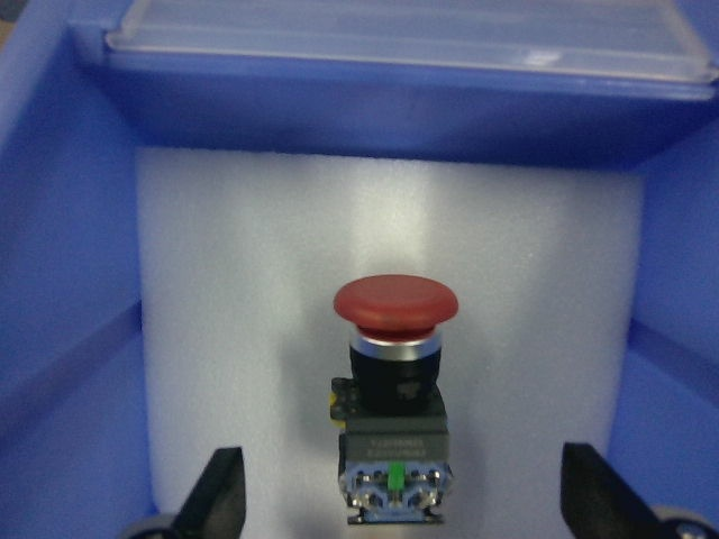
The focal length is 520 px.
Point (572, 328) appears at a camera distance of 19 centimetres.
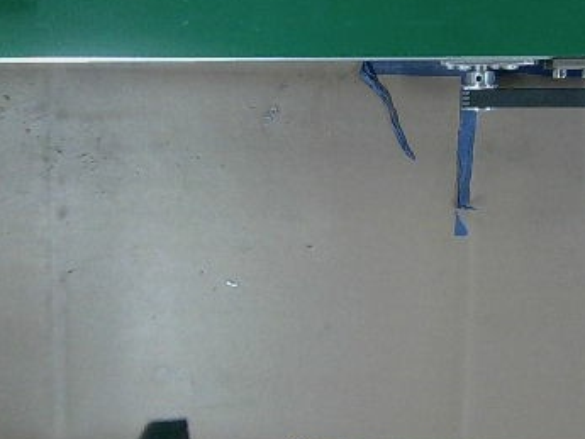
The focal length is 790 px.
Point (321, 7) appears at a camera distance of 39 centimetres.
